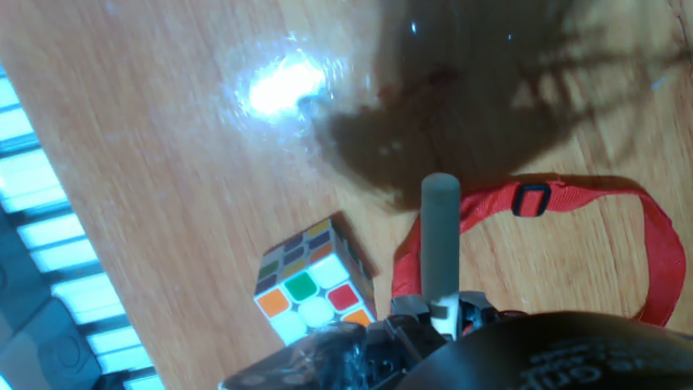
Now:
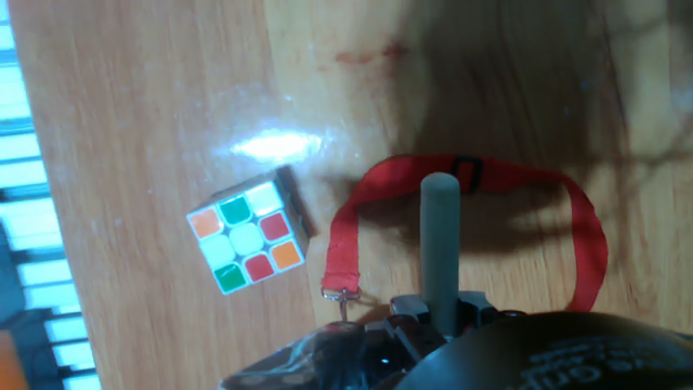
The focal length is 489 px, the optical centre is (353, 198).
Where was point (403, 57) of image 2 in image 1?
[453, 82]
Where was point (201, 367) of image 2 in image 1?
out of view
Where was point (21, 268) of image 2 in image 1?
[89, 339]
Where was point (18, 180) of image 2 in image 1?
[71, 261]
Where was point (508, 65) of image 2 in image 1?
[572, 75]
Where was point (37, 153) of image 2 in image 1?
[82, 233]
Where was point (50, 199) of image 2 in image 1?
[104, 274]
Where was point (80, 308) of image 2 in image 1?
[154, 366]
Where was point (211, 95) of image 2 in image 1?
[250, 152]
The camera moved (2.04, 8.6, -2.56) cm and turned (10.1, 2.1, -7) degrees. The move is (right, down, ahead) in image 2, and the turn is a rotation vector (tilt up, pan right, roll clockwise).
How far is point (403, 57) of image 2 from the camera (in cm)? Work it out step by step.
In image 1: (453, 82)
Lens distortion: small
With the camera's turn undone = (453, 82) rotated by (-10.1, -2.1, 7) degrees = (440, 182)
Shift in y = 182 - 57 = 125 px
Pixels from centre = 182 - 198 = -16 px
Depth = (focal length * move down - pixels from centre * move ahead) / shift = (489 * 8.6 - (-16) * (-2.56)) / 125 = (4205.4 - 40.96) / 125 = 4164.44 / 125 = 33.3 cm
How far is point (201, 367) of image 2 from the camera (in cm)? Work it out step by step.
In image 1: out of view, so can't triangulate
Depth ≈ 36.6 cm
